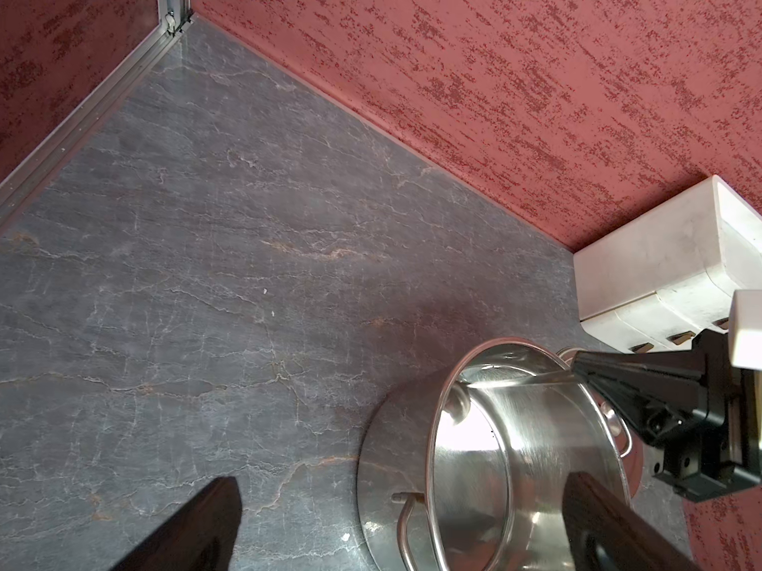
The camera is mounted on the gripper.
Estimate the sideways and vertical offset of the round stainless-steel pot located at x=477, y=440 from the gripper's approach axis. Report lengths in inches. Right: 4.4 inches, down: 12.1 inches.
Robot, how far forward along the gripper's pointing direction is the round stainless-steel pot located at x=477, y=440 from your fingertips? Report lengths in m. 0.290 meters.
